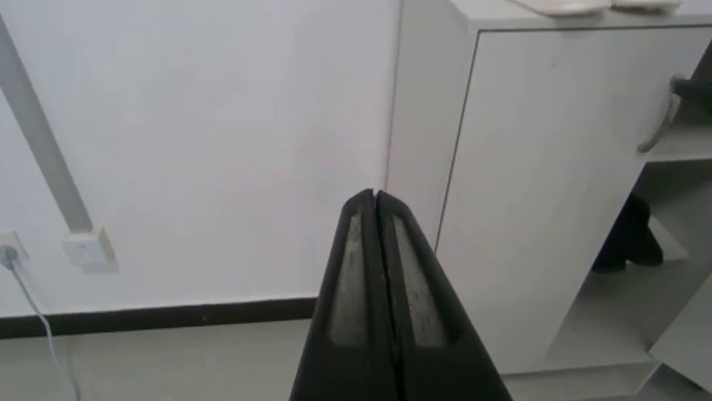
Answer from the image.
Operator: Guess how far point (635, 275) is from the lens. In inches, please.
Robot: Approximately 34.1 inches
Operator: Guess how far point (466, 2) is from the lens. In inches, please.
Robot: Approximately 16.9 inches
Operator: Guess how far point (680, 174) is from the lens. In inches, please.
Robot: Approximately 30.2 inches
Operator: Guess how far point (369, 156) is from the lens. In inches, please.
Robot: Approximately 30.5 inches
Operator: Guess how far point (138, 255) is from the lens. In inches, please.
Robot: Approximately 32.5 inches
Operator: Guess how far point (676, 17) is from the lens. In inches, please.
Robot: Approximately 16.8 inches
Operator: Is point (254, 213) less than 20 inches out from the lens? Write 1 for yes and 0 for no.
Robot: 0
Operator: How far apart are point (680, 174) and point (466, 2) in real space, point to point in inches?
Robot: Approximately 22.2 inches
